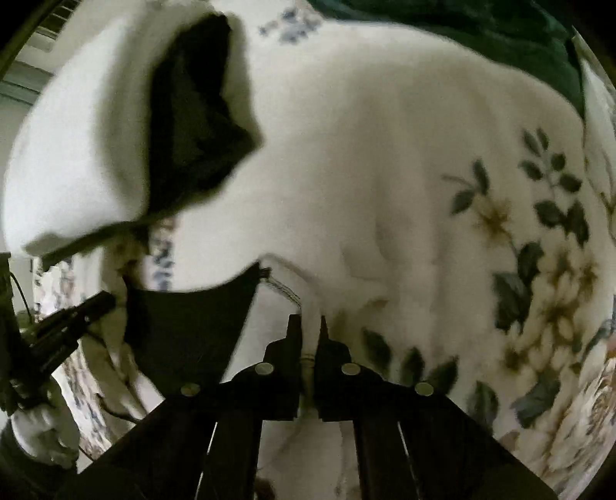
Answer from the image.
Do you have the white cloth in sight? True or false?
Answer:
True.
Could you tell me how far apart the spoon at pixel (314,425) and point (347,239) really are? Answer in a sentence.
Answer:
No spoon in view, so I can't say.
